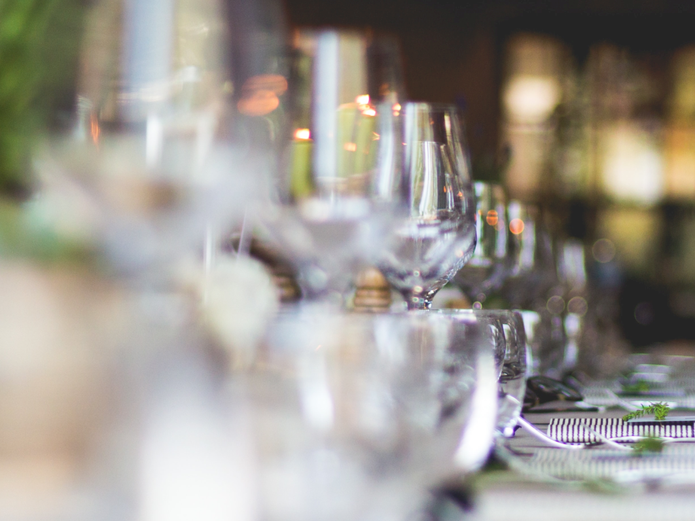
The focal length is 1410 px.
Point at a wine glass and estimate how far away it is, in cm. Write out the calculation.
Position in the image: (337, 160)
Endpoints: (319, 302), (353, 32)
Apparent span = sqrt((353 - 319)^2 + (302 - 32)^2) = 272 px
Real span ≈ 19.5 cm
Depth = focal length * real span / apparent span = 1410 * 19.5 / 272 = 101.1 cm
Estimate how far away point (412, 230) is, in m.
1.068
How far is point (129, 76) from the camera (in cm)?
89.3
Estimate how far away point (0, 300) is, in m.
0.945
